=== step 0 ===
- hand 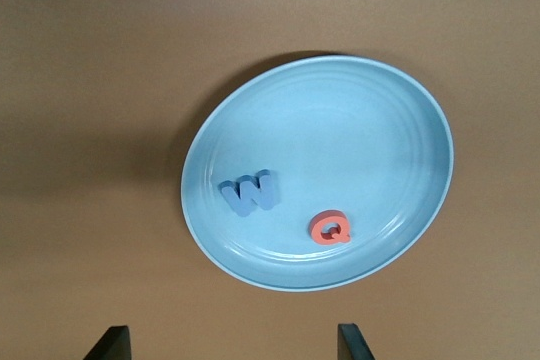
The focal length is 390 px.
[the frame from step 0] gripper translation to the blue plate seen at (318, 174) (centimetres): right 5.6, then up 5.8, then forward 13.9
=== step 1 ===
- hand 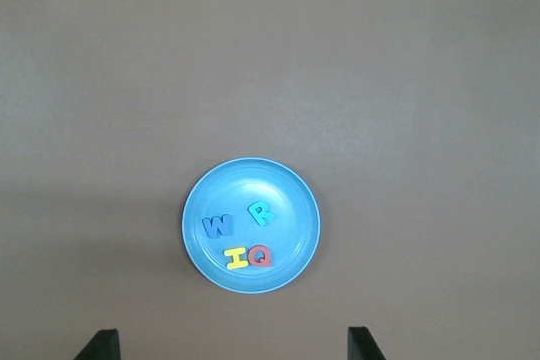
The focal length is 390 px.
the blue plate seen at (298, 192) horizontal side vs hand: right
